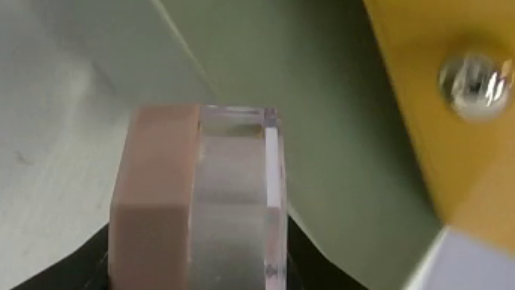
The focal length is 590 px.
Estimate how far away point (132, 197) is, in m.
0.10
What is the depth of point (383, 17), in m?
0.18
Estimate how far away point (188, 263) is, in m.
0.10
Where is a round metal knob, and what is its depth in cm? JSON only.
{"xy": [478, 81], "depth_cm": 15.9}
